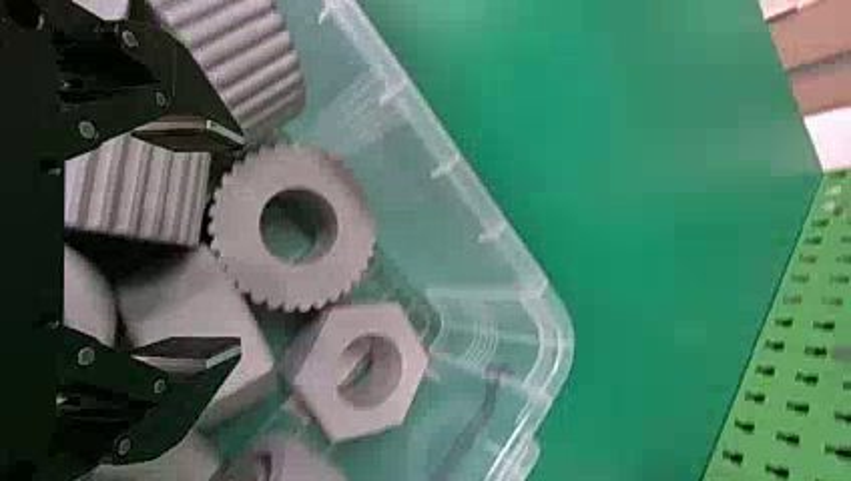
Query: The hex nut located at (358, 405) width (millimeters)? Number only.
Result: 86
Query: Work out how far the hex nut located at (358, 405) is from the camera's viewpoint. [millimeters] Number only.
Result: 298
